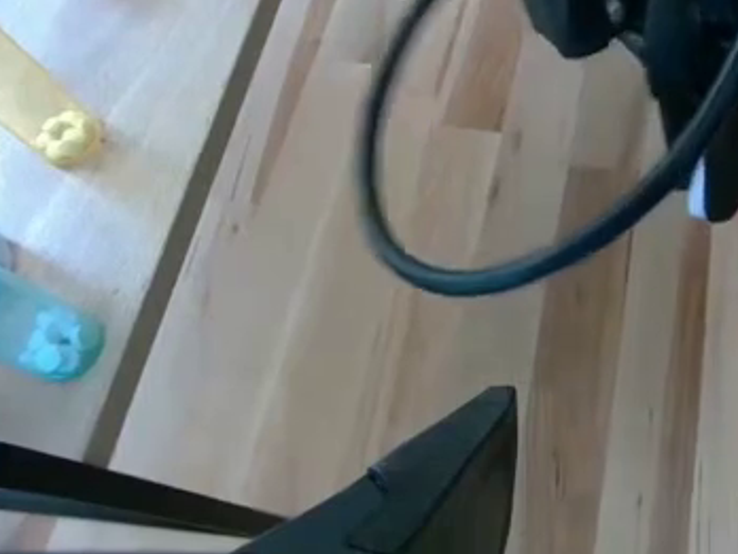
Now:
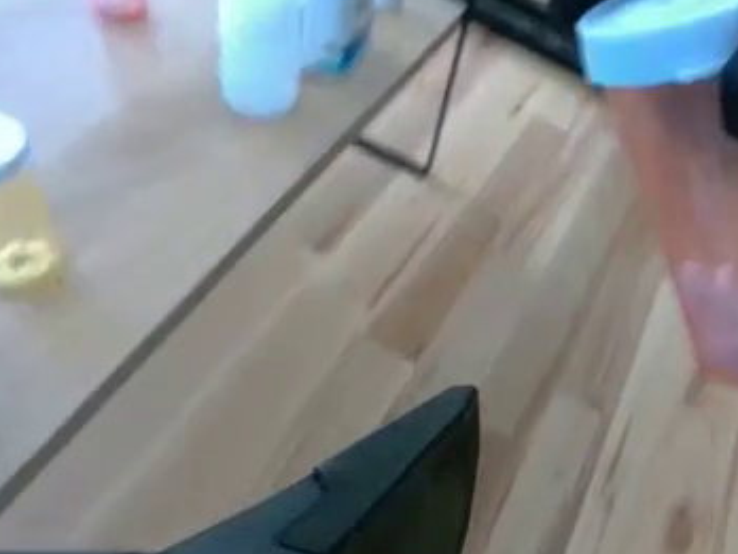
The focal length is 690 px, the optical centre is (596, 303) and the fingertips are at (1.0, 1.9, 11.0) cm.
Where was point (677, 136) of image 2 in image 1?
out of view
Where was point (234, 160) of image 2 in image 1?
out of view
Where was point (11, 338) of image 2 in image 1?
[89, 204]
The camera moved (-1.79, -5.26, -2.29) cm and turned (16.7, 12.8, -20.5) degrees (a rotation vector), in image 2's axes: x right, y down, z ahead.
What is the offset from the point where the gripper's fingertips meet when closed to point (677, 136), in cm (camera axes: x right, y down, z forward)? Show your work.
In image 1: out of view, so can't triangulate
Estimated depth ≈ 9.7 cm
Right of the camera = (x - centre x) * depth / focal length = (677 - 596) * 9.7 / 690 = 1.1 cm
Down from the camera = (y - centre y) * depth / focal length = (136 - 303) * 9.7 / 690 = -2.3 cm
From the fingertips = (right, down, depth) - fingertips = (1.1, -2.3, 9.7) - (1.0, 1.9, 11.0) = (0.1, -4.2, -1.3) cm
Between the fingers? no
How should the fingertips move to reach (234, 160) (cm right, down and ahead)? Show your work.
In image 1: out of view, so can't triangulate
Estimated depth ≈ 30.0 cm
Right of the camera ≈ -15.9 cm
Down from the camera ≈ -6.3 cm
From the fingertips = (right, down, depth) - fingertips = (-15.9, -6.3, 30.0) - (1.0, 1.9, 11.0) = (-16.9, -8.2, 19.0) cm
Between the fingers? no
